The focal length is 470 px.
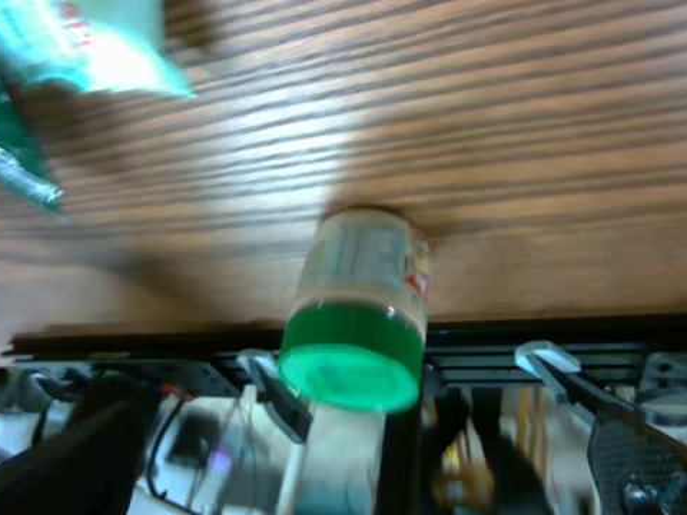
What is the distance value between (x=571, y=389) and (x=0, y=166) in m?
0.33

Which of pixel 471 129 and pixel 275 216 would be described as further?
pixel 275 216

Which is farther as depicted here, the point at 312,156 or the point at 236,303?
the point at 236,303

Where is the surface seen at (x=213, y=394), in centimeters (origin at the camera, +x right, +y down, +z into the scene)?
(-11.2, 11.9, 41.1)

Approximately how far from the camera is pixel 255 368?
1.161 feet

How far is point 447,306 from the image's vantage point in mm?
297

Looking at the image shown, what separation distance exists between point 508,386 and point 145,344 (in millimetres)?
300

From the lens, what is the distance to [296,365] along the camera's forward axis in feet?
0.69

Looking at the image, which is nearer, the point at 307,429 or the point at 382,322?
the point at 382,322

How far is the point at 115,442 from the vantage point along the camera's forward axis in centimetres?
8.7

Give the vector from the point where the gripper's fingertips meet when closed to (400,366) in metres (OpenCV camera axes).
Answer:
(0.020, 0.012, 0.101)

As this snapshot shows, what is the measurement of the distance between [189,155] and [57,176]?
8.9cm

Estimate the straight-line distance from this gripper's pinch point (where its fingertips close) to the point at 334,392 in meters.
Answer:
0.13

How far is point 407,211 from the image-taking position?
23.9cm

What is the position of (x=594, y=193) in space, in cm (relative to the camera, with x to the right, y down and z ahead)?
(11.6, -2.9, 20.8)

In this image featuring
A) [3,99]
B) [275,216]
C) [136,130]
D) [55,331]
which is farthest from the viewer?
[55,331]

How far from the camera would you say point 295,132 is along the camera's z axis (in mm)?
213

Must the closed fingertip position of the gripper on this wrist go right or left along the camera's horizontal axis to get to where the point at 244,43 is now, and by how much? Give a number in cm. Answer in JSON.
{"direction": "left", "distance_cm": 4.4}

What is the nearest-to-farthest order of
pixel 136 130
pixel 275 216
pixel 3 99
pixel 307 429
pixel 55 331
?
pixel 3 99 < pixel 136 130 < pixel 275 216 < pixel 307 429 < pixel 55 331

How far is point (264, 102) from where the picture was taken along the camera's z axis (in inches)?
8.03

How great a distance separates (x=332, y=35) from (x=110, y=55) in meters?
0.08

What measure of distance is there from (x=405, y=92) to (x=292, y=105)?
5.0 cm

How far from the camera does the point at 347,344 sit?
0.638ft

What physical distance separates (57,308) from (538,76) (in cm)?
40.1

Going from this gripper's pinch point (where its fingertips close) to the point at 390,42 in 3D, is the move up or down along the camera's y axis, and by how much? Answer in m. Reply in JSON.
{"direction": "up", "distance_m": 0.115}

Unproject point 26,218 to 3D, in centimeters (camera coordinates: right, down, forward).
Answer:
(-20.3, -2.5, 30.6)

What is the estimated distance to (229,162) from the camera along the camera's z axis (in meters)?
0.23
